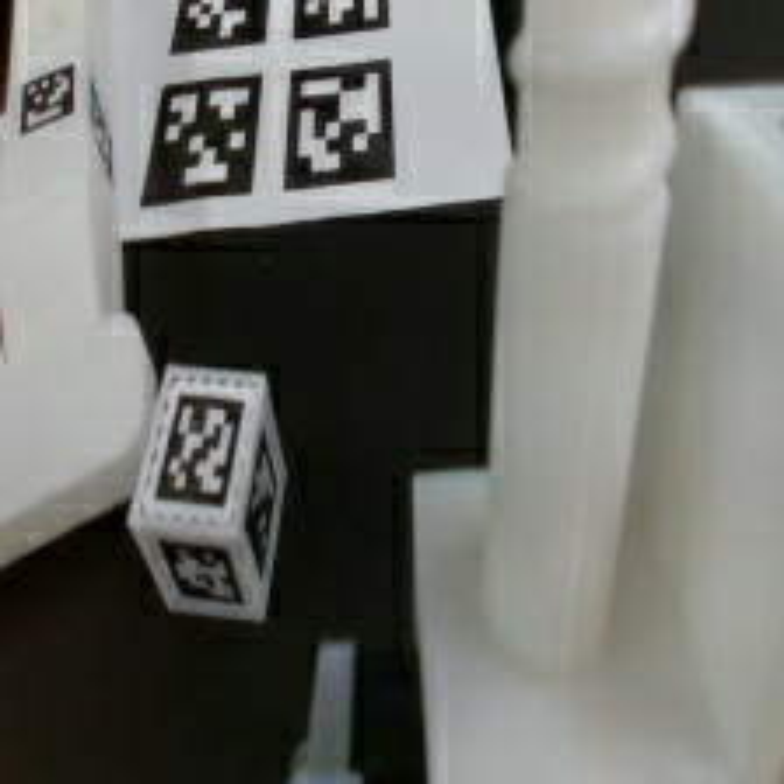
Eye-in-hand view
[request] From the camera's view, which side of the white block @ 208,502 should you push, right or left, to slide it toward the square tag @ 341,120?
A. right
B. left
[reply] B
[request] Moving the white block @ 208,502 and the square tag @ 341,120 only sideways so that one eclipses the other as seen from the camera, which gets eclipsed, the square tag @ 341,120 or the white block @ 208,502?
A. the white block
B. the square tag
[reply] B
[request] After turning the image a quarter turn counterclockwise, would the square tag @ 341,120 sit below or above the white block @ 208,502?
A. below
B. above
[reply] B
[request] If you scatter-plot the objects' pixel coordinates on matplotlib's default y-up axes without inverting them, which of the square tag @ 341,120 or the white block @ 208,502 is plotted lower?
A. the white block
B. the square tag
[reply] B
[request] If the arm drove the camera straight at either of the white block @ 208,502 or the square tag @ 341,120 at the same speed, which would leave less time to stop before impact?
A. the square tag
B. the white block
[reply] B
